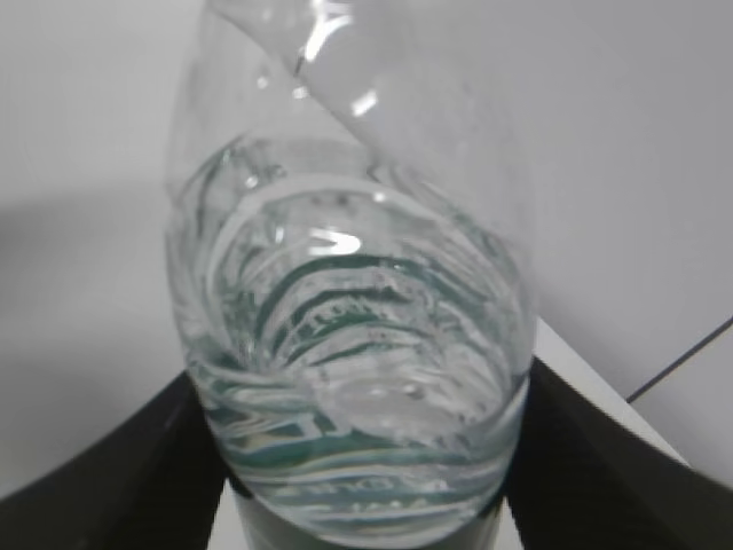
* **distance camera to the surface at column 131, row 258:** 33.7 cm
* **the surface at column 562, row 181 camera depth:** 40.7 cm
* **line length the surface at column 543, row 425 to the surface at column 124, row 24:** 54.3 cm
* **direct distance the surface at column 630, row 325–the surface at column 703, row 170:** 12.1 cm
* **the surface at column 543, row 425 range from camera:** 9.0 cm
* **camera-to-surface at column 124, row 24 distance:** 51.2 cm
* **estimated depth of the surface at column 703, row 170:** 34.4 cm
